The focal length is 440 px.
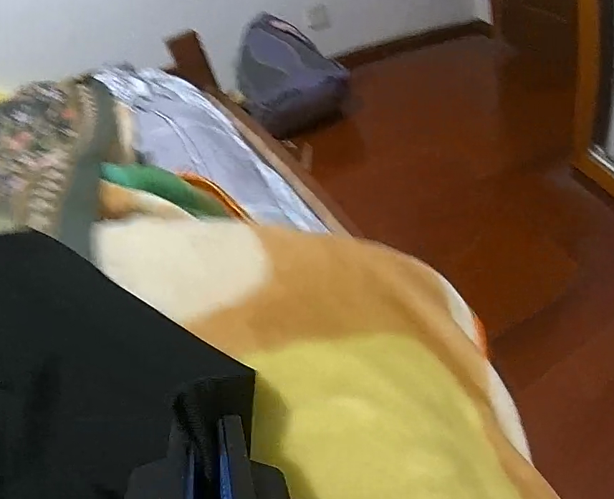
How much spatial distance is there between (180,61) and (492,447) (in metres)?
0.857

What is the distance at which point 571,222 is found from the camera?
3.100 ft

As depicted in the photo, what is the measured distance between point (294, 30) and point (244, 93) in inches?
12.01

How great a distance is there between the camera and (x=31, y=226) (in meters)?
0.223

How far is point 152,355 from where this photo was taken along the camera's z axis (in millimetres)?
158

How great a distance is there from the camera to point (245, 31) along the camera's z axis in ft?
4.775

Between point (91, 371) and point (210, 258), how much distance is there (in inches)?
2.84

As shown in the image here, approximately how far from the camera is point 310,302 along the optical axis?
0.610 ft

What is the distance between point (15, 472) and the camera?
0.138m

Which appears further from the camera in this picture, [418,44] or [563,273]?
[418,44]

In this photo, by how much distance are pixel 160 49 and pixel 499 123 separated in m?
1.120

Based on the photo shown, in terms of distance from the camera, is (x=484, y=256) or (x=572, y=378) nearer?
(x=572, y=378)

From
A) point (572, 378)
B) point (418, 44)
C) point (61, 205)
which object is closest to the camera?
point (61, 205)

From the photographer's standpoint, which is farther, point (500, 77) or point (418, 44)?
point (418, 44)

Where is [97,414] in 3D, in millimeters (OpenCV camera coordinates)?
(-82, 65, 153)

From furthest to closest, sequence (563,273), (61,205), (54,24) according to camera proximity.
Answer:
(54,24) > (563,273) > (61,205)

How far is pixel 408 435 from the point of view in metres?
0.150

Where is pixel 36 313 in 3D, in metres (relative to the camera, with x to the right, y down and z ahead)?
(-0.126, 0.027, 0.178)

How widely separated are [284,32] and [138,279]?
1373mm

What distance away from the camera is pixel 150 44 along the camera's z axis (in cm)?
132.7

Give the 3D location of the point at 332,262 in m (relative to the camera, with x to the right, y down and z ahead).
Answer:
(0.012, 0.006, 0.203)

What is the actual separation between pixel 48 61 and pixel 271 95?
73.8cm

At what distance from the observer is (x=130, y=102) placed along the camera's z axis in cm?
54.2
